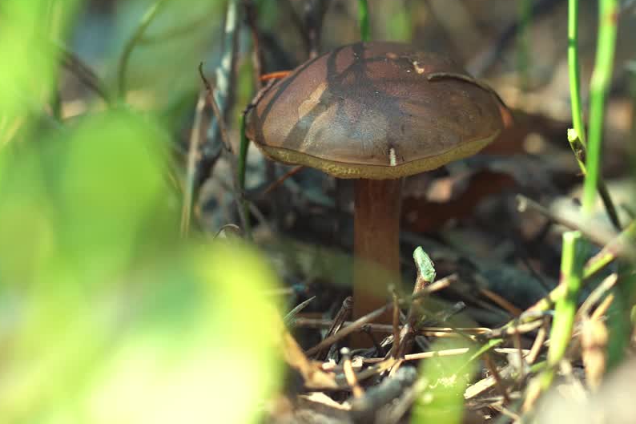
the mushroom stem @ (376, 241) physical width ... 1.5 centimetres
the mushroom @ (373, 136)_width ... 6.6 centimetres
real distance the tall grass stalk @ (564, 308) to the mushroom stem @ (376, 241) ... 11.1 centimetres
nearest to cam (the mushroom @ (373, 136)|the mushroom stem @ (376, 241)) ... the mushroom
